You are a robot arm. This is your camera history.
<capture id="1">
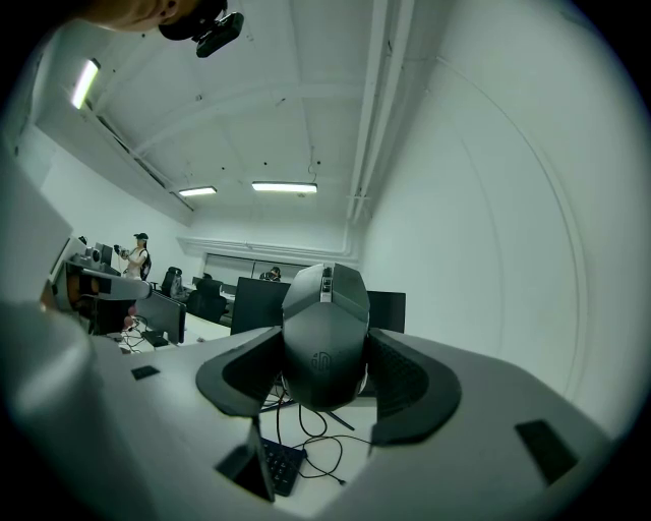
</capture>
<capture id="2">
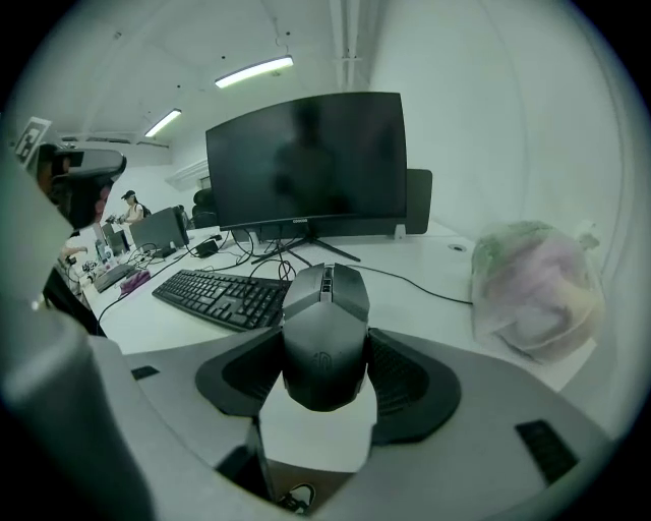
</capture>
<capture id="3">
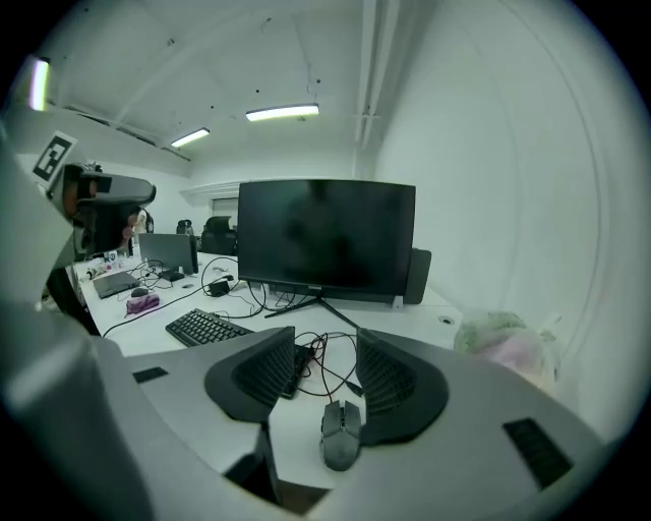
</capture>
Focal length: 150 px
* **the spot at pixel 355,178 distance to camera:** 295 cm.
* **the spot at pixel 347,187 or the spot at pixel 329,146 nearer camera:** The spot at pixel 347,187.
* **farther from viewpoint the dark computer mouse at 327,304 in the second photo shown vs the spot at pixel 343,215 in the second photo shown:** The spot at pixel 343,215 in the second photo shown.
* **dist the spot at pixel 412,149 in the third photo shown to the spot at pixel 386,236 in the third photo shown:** 139 cm.
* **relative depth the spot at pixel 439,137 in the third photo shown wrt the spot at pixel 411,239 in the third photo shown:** 28 cm.
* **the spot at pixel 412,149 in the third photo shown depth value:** 119 cm.
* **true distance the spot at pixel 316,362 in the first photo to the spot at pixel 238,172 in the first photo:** 395 cm.
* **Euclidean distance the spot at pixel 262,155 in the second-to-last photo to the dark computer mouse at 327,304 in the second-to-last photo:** 47 cm.
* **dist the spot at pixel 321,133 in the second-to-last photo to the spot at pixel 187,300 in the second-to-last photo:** 52 cm.
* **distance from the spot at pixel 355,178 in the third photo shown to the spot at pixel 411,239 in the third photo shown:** 297 cm.
